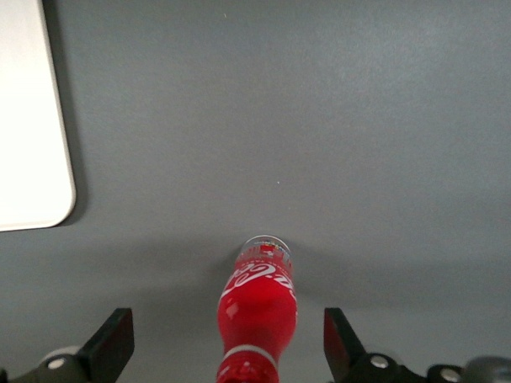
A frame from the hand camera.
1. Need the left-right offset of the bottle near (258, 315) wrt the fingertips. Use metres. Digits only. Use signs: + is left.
-0.017
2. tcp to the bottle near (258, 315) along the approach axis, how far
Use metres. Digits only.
0.016
